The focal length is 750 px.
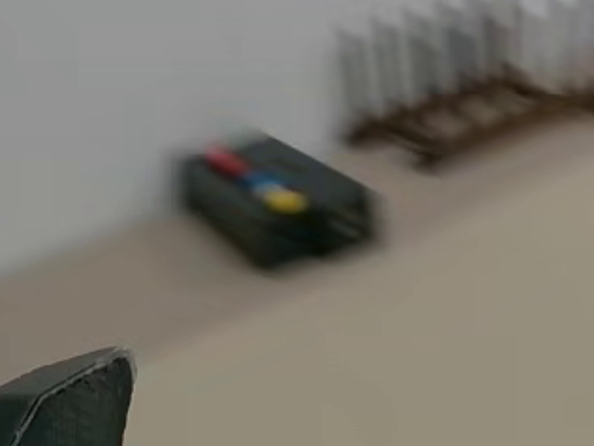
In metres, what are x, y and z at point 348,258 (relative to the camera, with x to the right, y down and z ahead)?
(0.034, 0.024, 0.486)

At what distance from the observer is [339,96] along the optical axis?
660 mm

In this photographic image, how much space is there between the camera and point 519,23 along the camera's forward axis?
2.443ft

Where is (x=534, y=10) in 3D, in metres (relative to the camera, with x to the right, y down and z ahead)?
(0.236, -0.210, 0.753)

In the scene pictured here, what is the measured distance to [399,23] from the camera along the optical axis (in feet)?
2.207

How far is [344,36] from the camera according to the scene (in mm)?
648

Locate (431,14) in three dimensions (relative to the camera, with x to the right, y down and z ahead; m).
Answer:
(0.122, -0.187, 0.689)

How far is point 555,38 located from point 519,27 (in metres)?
0.056

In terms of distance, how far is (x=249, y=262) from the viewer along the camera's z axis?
507 millimetres

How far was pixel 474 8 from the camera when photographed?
712mm

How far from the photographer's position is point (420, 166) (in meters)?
0.618

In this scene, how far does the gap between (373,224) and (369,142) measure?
0.216m

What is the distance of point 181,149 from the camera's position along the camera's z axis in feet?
1.939

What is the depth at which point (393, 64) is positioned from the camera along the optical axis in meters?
0.681
